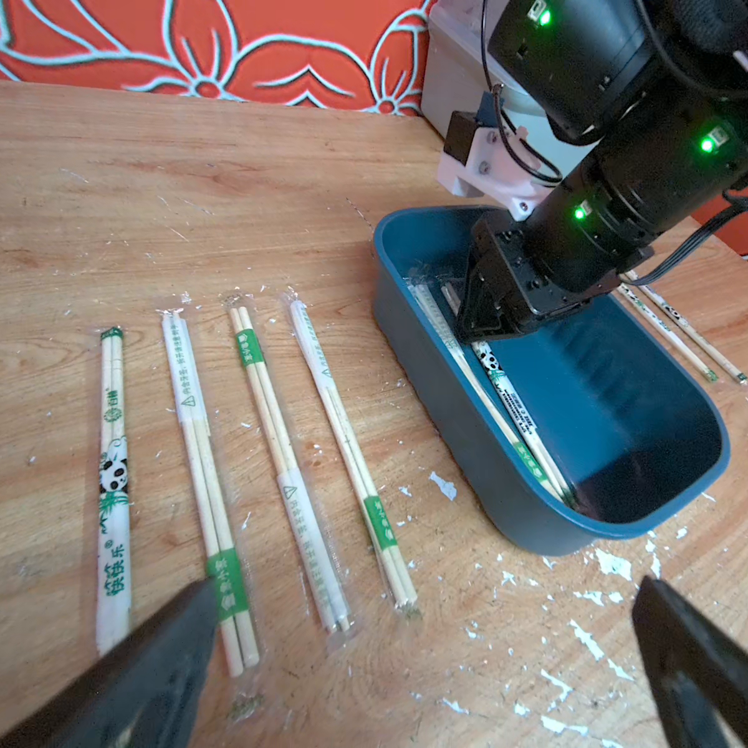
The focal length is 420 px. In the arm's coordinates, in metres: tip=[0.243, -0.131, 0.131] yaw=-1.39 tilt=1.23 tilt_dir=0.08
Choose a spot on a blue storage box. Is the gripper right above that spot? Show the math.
Blue storage box: at (632, 429)
Where the gripper would land: (346, 684)
Gap right in the picture ≈ 0.190 m
Gap up in the picture ≈ 0.146 m
Picture right, in the arm's axes = (cos(yaw), sin(yaw)) = (cos(-1.39), sin(-1.39)) = (0.180, -0.984)
Picture up, in the arm's axes = (-sin(yaw), cos(yaw)) = (0.984, 0.180)
Move = gap right * picture right + gap up * picture up = 0.190 * (0.180, -0.984) + 0.146 * (0.984, 0.180) = (0.178, -0.161) m
Target = tip + move = (0.243, -0.131) + (0.178, -0.161) = (0.421, -0.292) m
Distance to move = sqrt(0.178^2 + (-0.161)^2) = 0.240 m
Lined up (within 0.02 m)? 0.240 >= 0.02, so no
